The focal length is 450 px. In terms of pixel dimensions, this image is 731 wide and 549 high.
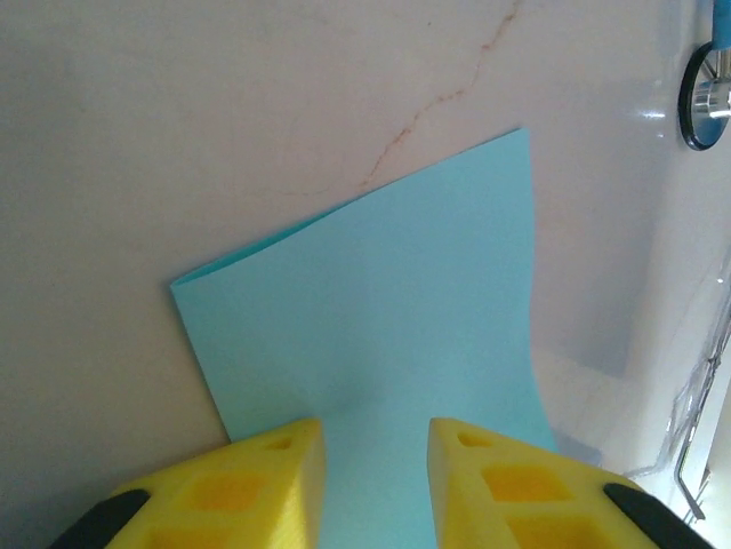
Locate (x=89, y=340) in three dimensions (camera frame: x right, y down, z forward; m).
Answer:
(-0.038, 0.009, 0.062)

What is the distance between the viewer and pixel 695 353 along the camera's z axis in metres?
0.339

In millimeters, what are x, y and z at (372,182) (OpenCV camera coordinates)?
(1, -18, 89)

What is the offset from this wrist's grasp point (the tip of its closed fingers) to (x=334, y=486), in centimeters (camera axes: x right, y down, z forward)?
(-0.9, 1.4, 0.8)

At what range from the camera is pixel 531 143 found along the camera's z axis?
0.124 metres

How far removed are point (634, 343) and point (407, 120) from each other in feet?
0.667

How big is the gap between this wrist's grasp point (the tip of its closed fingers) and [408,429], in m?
0.025

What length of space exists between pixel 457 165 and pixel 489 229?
2.3 centimetres

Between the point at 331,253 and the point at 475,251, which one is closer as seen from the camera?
the point at 331,253

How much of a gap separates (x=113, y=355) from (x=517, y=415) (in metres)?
0.135

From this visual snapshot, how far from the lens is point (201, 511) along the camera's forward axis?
0.059 meters

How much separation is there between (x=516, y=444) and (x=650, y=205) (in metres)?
0.170

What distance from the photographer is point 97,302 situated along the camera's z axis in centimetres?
6.1

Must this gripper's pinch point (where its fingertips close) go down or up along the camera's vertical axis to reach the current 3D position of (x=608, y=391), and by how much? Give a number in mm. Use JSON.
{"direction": "down", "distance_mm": 23}

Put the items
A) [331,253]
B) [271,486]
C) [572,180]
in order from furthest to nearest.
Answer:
1. [572,180]
2. [331,253]
3. [271,486]

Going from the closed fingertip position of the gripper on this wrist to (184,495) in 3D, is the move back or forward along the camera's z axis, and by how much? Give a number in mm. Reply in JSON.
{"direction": "back", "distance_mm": 30}

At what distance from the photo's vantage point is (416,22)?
0.286ft

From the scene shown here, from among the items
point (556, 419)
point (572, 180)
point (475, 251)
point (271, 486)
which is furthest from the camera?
point (556, 419)

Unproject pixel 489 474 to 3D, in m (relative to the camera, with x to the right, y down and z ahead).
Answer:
(0.019, 0.031, 0.069)

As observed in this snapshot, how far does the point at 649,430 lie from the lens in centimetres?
29.7

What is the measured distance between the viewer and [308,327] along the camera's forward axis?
0.087m

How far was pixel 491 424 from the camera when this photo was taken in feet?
0.479

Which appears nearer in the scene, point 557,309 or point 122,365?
point 122,365

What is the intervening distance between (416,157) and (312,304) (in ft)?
0.126

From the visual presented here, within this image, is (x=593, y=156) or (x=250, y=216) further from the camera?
(x=593, y=156)

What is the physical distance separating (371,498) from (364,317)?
50mm

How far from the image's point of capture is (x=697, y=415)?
403 millimetres
